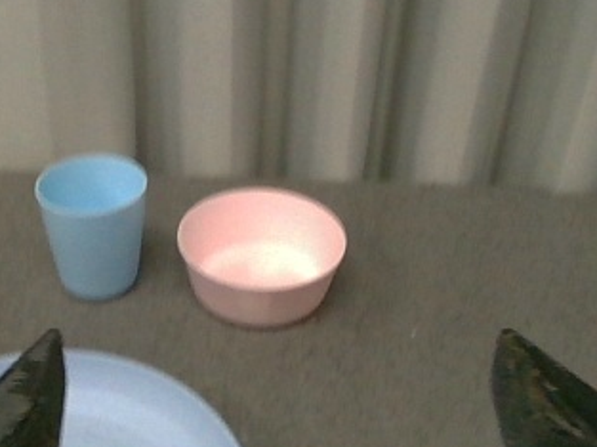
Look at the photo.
Prompt: would the pink bowl at (264, 247) be more than 82 millimeters across
True or false?
Response: true

Prompt: How far from the pale blue cup at (90, 193) is the pink bowl at (264, 247) in millimetres? Answer in a sentence.
Response: The distance is about 143 millimeters.

Prompt: Could you tell me the width of the pale blue cup at (90, 193) in millimetres? Tell me briefly.
Response: About 66 millimeters across.

Prompt: How far off is the pale blue cup at (90, 193) from whoever took this picture in millimetres? Answer in a sentence.
Response: It's about 572 millimeters away.

